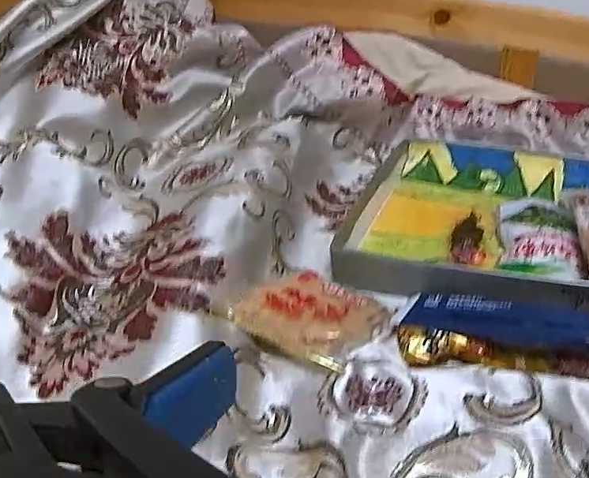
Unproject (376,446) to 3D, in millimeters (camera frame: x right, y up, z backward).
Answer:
(36, -100, -269)

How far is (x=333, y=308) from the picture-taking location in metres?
0.379

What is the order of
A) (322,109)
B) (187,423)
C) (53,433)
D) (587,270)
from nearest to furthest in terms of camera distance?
(53,433), (187,423), (587,270), (322,109)

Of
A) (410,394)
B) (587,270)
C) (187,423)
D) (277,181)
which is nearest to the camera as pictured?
(187,423)

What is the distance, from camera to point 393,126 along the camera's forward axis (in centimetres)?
65.3

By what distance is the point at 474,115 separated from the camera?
0.644 metres

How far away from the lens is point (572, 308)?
380 millimetres

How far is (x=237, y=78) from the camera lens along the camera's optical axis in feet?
1.989

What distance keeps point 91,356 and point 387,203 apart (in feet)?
1.126

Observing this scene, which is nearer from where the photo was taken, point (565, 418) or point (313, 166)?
point (565, 418)

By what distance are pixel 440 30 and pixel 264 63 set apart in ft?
0.811

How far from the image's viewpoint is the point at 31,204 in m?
0.396

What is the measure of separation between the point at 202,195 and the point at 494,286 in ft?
0.779

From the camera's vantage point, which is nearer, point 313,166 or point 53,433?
point 53,433

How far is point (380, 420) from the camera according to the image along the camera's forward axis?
28.3cm

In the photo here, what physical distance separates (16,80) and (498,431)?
476 millimetres

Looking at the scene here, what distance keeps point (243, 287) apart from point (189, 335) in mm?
75

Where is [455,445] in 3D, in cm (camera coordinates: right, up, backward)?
(7.5, -10.2, -26.5)

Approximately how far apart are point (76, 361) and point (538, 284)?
0.306 m

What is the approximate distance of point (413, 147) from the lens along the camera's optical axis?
0.638 metres

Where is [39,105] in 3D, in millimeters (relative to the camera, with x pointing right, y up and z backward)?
(-230, 111, -474)

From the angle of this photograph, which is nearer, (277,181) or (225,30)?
(277,181)

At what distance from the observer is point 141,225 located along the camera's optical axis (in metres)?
0.461
